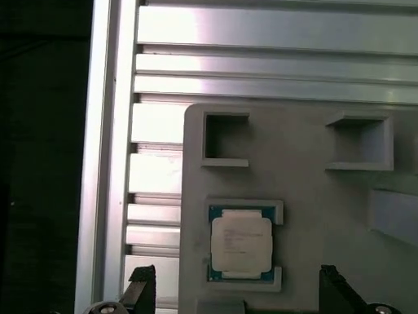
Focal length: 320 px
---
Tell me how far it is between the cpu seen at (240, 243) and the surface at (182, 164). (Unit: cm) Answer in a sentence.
That's roughly 7.5 centimetres.

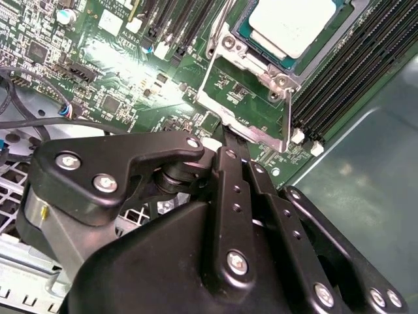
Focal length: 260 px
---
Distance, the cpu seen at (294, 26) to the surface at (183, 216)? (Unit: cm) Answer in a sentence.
It's about 14.3 centimetres.

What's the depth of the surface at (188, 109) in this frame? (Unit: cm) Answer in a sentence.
It's 20.1 centimetres away.

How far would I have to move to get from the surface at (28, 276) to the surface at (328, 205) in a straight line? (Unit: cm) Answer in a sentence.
I get 21.8 centimetres.

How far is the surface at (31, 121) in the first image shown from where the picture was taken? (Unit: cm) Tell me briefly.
Roughly 112.0 centimetres.

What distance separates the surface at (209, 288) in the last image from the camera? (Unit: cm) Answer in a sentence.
Its depth is about 6.0 centimetres.

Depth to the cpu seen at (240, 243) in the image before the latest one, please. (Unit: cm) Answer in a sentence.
I'd say 23.0 centimetres.

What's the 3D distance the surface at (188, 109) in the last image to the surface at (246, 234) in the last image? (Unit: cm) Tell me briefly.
About 14.2 centimetres.

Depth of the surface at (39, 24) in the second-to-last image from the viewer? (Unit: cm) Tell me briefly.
111.8 centimetres.

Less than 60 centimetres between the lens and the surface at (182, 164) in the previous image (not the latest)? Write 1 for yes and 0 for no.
1

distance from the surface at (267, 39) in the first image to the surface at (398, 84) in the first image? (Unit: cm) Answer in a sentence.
I get 10.9 centimetres.

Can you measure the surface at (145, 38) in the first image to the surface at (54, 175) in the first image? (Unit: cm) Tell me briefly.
Estimated: 98.8 centimetres.

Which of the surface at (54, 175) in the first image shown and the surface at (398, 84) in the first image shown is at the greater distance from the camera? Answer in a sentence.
It's the surface at (54, 175) in the first image shown.

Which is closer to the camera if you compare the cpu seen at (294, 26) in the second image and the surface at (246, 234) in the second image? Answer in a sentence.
The surface at (246, 234) in the second image is closer.

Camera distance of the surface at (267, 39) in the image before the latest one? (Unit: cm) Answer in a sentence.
The depth is 25.4 centimetres.

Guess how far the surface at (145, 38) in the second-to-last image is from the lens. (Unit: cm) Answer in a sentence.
It's roughly 25.9 centimetres from the lens.

